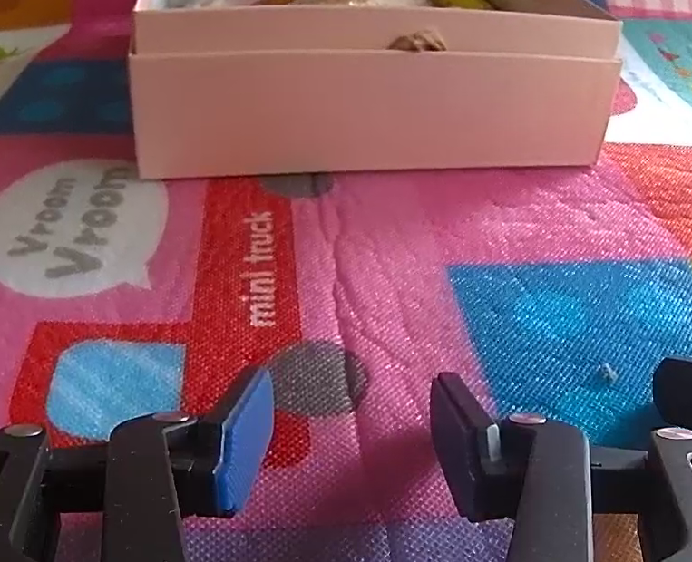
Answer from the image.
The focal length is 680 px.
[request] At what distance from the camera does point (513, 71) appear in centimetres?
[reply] 25.4 centimeters
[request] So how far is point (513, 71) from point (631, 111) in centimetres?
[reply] 13.2 centimeters
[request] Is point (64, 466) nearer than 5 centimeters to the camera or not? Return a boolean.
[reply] False
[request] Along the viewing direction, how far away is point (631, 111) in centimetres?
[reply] 34.7 centimeters
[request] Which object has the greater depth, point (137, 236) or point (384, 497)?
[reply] Point (137, 236)
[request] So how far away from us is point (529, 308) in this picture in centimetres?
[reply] 20.9 centimeters
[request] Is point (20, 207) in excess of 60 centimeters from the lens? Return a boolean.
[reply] False
